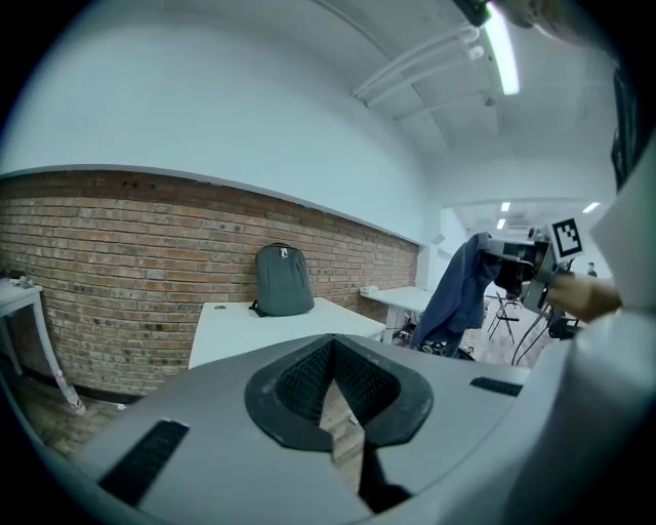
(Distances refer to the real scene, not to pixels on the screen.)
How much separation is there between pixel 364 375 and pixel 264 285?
726 mm

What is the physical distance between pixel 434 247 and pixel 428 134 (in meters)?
1.798

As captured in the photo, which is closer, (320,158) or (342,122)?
(320,158)

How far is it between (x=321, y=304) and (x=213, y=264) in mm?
706

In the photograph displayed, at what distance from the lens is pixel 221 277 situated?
0.777 m

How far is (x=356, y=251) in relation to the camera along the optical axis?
142.1 centimetres

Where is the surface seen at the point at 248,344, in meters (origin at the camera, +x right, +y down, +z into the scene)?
(-0.275, 0.281, 0.448)

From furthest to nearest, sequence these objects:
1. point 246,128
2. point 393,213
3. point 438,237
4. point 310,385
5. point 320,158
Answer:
point 438,237 → point 393,213 → point 320,158 → point 246,128 → point 310,385

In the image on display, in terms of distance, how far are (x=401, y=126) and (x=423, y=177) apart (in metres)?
0.879

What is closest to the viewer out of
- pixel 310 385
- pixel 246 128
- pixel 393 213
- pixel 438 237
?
pixel 310 385

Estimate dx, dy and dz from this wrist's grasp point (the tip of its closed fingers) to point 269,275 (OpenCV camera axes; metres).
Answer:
(-0.318, 0.020, 0.640)

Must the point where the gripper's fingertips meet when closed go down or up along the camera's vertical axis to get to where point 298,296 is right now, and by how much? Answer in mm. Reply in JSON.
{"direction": "down", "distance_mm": 134}

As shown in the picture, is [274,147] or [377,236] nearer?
[274,147]

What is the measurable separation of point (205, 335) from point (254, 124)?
1.089 metres

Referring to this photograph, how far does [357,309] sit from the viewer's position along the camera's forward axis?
147.8 centimetres

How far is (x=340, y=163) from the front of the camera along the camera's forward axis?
107.1cm

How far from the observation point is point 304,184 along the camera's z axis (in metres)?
0.908

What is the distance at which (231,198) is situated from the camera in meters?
0.775

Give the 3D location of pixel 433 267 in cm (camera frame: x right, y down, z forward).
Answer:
(168.4, 10.1, 225.5)

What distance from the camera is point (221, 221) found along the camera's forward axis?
75.9cm

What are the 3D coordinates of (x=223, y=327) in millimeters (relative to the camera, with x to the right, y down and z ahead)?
(-423, 266, 517)

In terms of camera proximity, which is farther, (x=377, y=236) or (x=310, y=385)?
(x=377, y=236)

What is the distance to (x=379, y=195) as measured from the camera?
1386mm

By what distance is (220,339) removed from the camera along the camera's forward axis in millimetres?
432

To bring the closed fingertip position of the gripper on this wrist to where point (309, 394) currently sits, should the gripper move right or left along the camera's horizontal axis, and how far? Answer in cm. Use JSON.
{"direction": "left", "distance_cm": 2.1}

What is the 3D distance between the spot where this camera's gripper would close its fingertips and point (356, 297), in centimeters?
140.2

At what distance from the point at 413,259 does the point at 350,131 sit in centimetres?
192.7
